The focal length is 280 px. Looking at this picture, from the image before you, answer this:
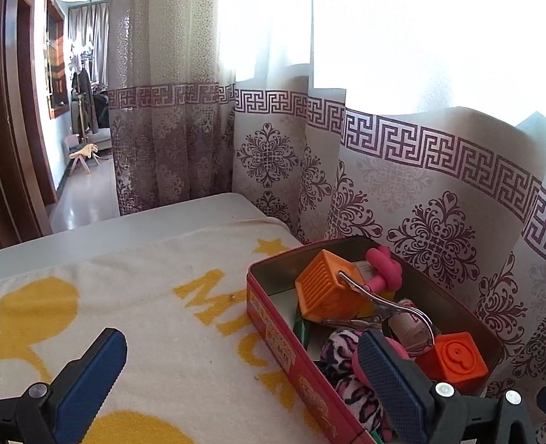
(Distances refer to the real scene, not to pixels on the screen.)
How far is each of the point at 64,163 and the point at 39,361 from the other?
133.61 inches

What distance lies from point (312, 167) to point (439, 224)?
0.226m

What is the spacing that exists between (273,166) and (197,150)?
174 millimetres

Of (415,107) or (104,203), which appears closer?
(415,107)

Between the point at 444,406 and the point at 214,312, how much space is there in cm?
28.0

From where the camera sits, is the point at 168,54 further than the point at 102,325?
Yes

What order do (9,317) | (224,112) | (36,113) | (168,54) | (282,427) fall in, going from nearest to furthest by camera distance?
(282,427) < (9,317) < (168,54) < (224,112) < (36,113)

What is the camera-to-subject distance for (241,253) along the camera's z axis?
0.411 meters

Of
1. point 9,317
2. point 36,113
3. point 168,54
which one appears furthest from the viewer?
point 36,113

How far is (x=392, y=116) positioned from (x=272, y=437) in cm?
33.1

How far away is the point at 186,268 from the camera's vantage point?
0.373 meters

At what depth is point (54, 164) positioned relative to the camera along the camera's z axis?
2259mm

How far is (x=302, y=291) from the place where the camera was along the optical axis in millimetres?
292

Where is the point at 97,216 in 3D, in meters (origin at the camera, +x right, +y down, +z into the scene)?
(-1.410, -0.069, 1.958)

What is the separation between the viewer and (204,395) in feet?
0.683

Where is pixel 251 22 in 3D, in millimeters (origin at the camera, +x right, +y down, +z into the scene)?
(-29, -394, 450)

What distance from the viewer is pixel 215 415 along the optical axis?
19.2 cm

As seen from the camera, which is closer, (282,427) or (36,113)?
(282,427)

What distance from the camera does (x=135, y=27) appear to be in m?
0.429

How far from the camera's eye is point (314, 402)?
0.619 feet

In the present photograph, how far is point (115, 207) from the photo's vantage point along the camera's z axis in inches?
82.91

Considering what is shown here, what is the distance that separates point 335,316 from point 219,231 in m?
0.259

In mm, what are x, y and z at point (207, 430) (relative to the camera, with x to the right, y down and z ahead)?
(-49, 170, 178)
